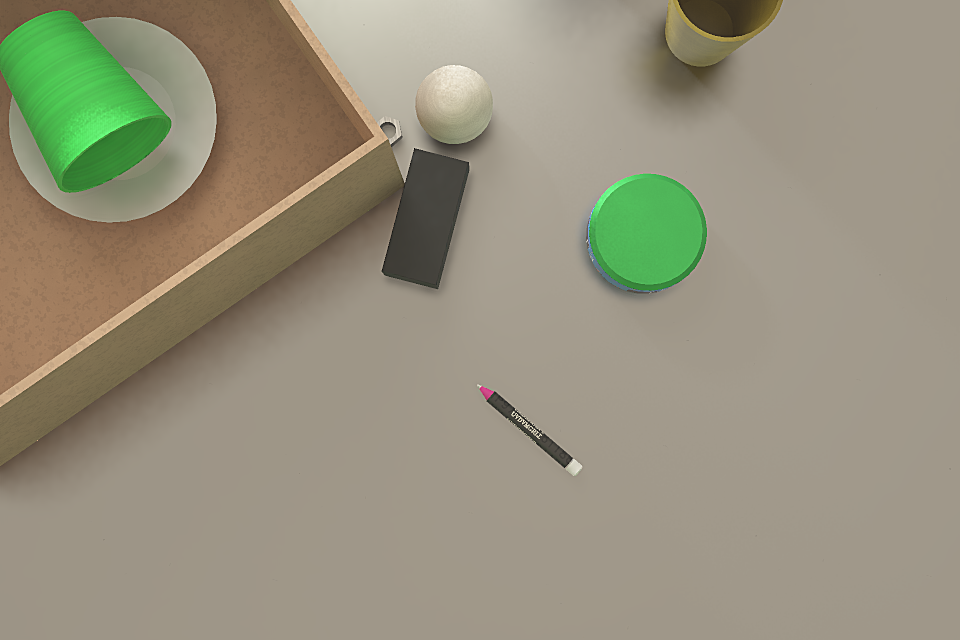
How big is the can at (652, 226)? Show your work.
Actual size ≈ 8.6 cm
Opposite edges: (603, 276), (688, 191)
Apparent size = √((688 − 603)² + (276 − 191)²) = 120 px
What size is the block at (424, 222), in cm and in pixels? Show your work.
Actual size ≈ 9.5 cm
Opposite edges: (409, 281), (442, 155)
Apparent size = √((442 − 409)² + (281 − 155)²) = 130 px
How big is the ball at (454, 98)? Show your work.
Actual size ≈ 5.5 cm
Opposite edges: (454, 65), (454, 143)
Apparent size = 143 − 65 = 78 px
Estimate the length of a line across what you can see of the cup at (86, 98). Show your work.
Actual size ≈ 12.5 cm
Opposite edges: (45, 14), (123, 172)
Apparent size = √((123 − 45)² + (172 − 14)²) = 176 px
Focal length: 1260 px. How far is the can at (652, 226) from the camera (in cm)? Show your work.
Depth = focal length × actual size / apparent size = 1260 × 8.6 / 120 = 90.3 cm
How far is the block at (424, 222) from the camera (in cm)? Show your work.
Depth = focal length × actual size / apparent size = 1260 × 9.5 / 130 = 92.1 cm
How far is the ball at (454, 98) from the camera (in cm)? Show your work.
Depth = focal length × actual size / apparent size = 1260 × 5.5 / 78 = 88.8 cm
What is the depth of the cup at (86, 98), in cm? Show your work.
Depth = focal length × actual size / apparent size = 1260 × 12.5 / 176 = 89.5 cm
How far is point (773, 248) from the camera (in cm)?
93.8
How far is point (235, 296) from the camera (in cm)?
91.4
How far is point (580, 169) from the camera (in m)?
0.942
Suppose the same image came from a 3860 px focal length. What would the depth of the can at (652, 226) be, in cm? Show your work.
Depth = focal length × actual size / apparent size = 3860 × 8.6 / 120 = 276.6 cm
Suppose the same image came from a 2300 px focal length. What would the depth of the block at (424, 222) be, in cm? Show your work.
Depth = focal length × actual size / apparent size = 2300 × 9.5 / 130 = 168.1 cm
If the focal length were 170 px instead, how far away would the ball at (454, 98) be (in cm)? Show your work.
Depth = focal length × actual size / apparent size = 170 × 5.5 / 78 = 12.0 cm
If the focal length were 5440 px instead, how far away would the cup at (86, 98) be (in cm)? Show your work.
Depth = focal length × actual size / apparent size = 5440 × 12.5 / 176 = 386.4 cm
